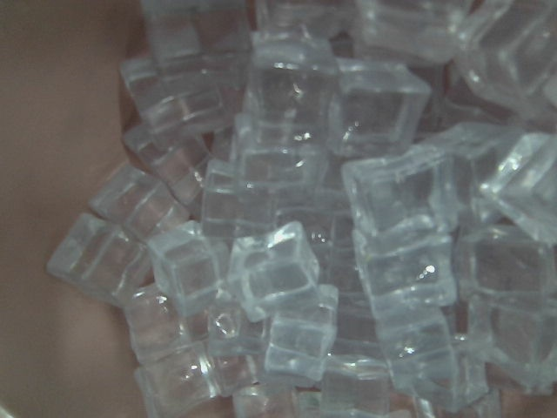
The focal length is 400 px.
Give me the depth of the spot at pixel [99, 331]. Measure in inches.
About 6.0 inches.

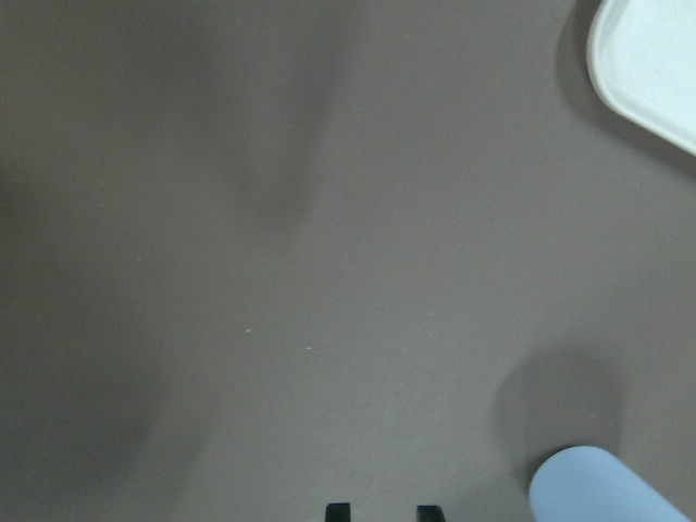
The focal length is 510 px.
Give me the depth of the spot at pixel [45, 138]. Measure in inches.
About 8.8 inches.

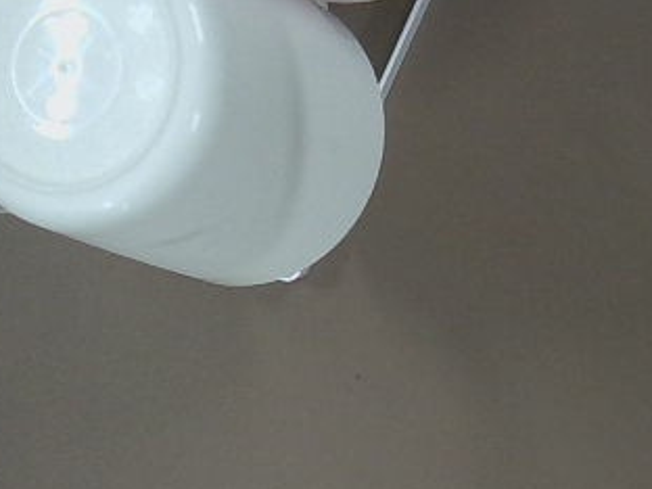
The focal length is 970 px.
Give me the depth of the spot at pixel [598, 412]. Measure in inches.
About 12.6 inches.

